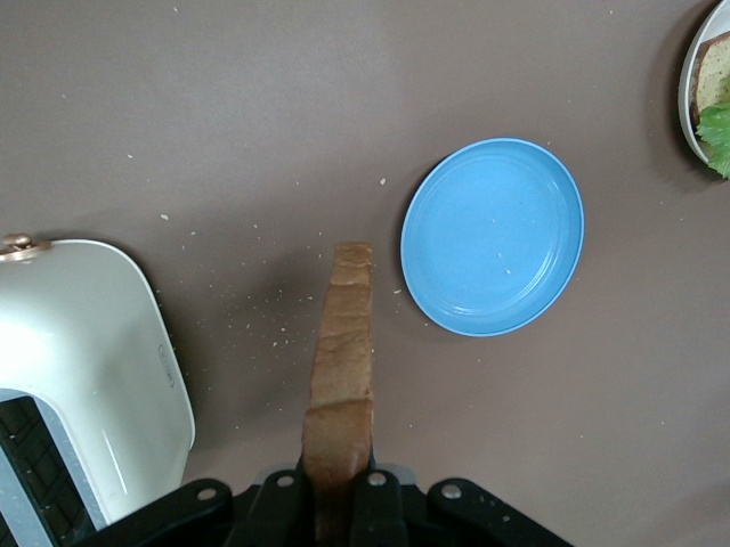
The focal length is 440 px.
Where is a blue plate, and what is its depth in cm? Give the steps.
Position in the image: (493, 239)
Edges: (492, 139), (492, 334)
Span in pixels = 334 − 139 = 195 px
Real span ≈ 19.4 cm
Depth = focal length × real span / span in pixels = 440 × 19.4 / 195 = 43.8 cm
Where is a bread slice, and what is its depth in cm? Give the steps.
Position in the image: (338, 421)
Edges: (310, 393), (371, 395)
Span in pixels = √((371 − 310)² + (395 − 393)²) = 61 px
Real span ≈ 1.8 cm
Depth = focal length × real span / span in pixels = 440 × 1.8 / 61 = 13.0 cm
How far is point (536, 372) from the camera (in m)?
0.510
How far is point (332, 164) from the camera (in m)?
0.404
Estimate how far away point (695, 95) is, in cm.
43.0
